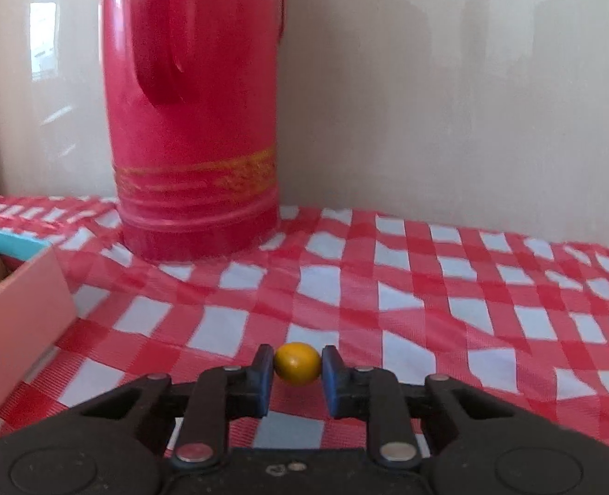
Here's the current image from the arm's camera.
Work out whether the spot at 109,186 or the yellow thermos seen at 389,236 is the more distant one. not in view
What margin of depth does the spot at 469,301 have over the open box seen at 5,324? roughly 9 cm
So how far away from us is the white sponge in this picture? no white sponge visible
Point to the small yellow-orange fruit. 297,364
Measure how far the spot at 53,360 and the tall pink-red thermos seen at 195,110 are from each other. roughly 18 cm
